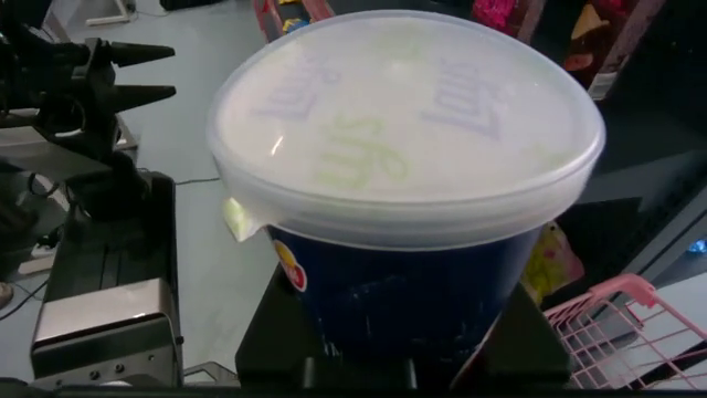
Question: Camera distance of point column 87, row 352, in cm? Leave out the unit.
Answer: 39.6

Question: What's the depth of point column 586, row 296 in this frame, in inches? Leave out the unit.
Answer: 18.8

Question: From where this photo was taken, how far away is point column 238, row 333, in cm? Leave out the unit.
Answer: 113.5

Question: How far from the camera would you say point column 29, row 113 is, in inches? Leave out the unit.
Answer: 15.3

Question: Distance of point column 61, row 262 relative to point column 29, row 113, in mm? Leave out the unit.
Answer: 189

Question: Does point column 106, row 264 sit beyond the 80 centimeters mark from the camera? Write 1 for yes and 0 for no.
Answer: 0

